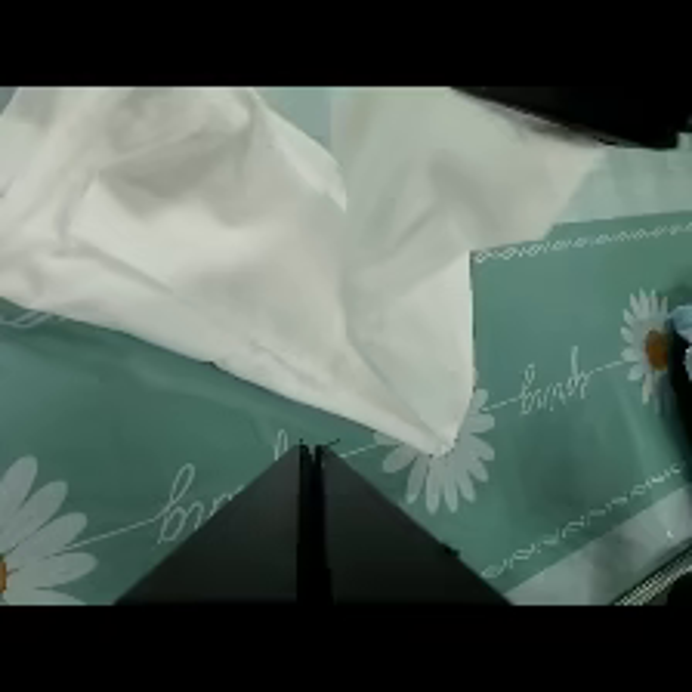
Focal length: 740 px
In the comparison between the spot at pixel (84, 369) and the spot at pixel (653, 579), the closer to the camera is the spot at pixel (84, 369).
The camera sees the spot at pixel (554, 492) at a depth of 0.58 m.
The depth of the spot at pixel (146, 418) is 0.39 m.
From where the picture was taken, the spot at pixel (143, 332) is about 0.40 m away.
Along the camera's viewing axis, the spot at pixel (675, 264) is 0.76 m out.
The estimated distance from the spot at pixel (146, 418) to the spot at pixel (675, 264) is 0.60 m.
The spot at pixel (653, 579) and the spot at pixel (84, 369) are 0.51 m apart.
